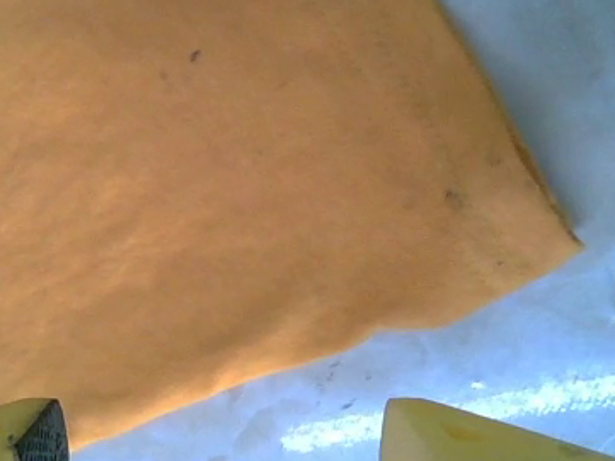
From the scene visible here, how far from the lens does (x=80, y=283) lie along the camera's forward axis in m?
0.19

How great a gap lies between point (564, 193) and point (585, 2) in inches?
1.46

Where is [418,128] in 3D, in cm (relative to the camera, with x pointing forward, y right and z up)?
(14.5, 2.3, 2.2)

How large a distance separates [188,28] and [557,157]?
85 mm

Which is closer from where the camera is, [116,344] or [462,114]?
[462,114]

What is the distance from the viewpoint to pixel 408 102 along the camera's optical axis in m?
0.14

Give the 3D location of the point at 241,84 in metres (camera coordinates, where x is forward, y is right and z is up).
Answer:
(0.154, -0.016, 0.034)

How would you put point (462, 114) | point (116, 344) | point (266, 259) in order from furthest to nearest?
point (116, 344)
point (266, 259)
point (462, 114)

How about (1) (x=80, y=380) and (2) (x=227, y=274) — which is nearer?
(2) (x=227, y=274)

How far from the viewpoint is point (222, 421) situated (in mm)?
189

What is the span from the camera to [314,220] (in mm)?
160

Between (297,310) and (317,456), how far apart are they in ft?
0.14

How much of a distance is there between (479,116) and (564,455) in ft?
0.26

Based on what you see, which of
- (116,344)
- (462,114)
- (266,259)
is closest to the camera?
(462,114)

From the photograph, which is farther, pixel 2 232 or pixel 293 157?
pixel 2 232

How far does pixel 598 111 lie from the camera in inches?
5.27

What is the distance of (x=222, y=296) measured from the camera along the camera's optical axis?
0.18 m

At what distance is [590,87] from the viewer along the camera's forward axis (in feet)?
0.44

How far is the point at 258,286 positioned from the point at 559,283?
69 mm

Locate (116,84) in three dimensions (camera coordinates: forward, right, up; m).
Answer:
(0.165, -0.049, 0.037)

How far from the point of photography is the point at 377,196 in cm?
15.3

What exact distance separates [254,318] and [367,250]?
0.120ft

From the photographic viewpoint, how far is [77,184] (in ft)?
0.59
